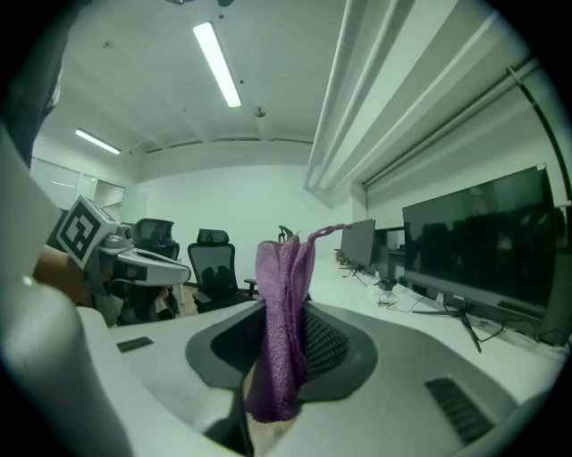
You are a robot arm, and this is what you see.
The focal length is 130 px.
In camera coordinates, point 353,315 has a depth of 70 mm.
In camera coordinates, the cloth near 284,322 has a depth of 89 mm.
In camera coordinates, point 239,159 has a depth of 2466 mm.
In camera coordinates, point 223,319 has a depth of 66 mm.
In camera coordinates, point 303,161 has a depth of 2466 mm.
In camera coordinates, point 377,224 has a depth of 1321 mm.
